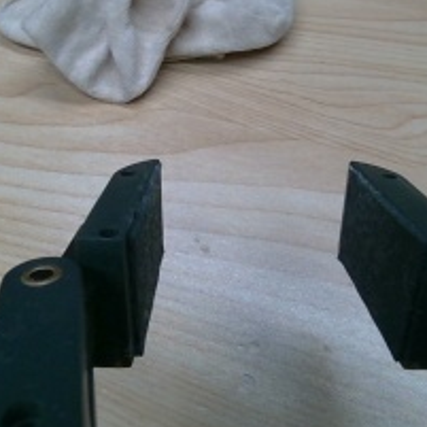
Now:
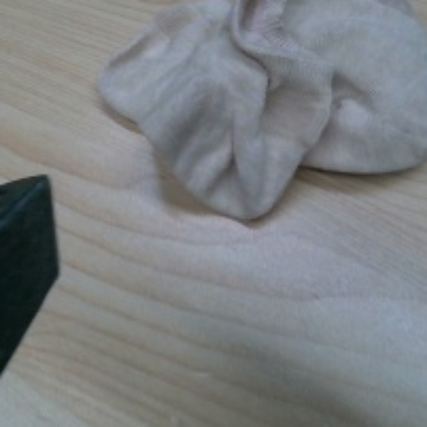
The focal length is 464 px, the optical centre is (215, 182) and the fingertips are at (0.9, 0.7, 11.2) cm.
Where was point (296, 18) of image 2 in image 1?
out of view
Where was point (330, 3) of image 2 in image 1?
out of view
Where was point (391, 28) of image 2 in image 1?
out of view
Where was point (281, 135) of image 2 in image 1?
[152, 31]
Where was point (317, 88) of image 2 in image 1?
out of view
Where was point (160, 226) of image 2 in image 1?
[50, 118]
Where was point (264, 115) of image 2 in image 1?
[134, 13]
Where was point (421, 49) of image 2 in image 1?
out of view
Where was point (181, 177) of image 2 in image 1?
[64, 69]
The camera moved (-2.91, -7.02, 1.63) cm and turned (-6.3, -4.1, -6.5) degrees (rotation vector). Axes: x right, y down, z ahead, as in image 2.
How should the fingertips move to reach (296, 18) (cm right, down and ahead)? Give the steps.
Match in image 1: out of view, so can't triangulate
Depth by eye ≈ 18.9 cm
Right of the camera = (x - centre x) × depth / focal length = (296 - 215) × 18.9 / 464 = 3.3 cm
Down from the camera = (y - centre y) × depth / focal length = (18 - 182) × 18.9 / 464 = -6.7 cm
From the fingertips = (right, down, depth) - fingertips = (3.3, -6.7, 18.9) - (0.9, 0.7, 11.2) = (2.4, -7.4, 7.7) cm
Would the fingertips close on that exact spot? no
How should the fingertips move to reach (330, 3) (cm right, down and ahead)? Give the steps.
Match in image 1: out of view, so can't triangulate
Depth by eye ≈ 19.2 cm
Right of the camera = (x - centre x) × depth / focal length = (330 - 215) × 19.2 / 464 = 4.8 cm
Down from the camera = (y - centre y) × depth / focal length = (3 - 182) × 19.2 / 464 = -7.4 cm
From the fingertips = (right, down, depth) - fingertips = (4.8, -7.4, 19.2) - (0.9, 0.7, 11.2) = (3.9, -8.1, 8.0) cm
Would the fingertips close on that exact spot? no
